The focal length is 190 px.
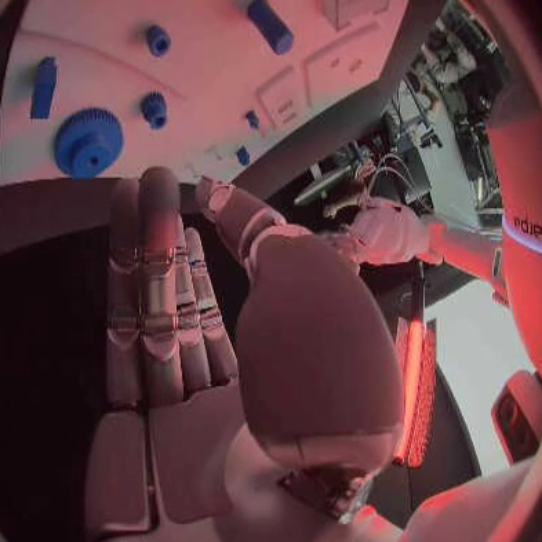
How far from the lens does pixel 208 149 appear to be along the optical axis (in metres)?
0.243

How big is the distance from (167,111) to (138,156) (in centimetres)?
5.9

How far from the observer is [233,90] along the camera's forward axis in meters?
0.164

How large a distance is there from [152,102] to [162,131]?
0.048 m

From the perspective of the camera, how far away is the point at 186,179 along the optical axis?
0.278 meters

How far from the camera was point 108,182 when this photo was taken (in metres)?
0.158

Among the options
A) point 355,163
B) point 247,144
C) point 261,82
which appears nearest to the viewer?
point 261,82

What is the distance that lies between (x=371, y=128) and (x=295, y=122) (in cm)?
49.9

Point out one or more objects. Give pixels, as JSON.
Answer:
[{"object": "gear", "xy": [87, 142]}]

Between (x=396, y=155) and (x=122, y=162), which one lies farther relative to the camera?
(x=396, y=155)

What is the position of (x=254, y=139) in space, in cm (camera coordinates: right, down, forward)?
(-2.4, -18.3, 29.5)

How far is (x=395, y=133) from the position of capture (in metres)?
0.521

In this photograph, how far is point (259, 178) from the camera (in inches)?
19.69

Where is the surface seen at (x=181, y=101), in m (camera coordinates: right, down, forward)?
(-0.081, -0.132, 0.137)

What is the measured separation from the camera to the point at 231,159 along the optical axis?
1.014ft

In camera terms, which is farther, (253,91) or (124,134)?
(253,91)

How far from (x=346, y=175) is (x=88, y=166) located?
5.548 ft

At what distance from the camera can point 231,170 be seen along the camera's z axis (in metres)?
0.352
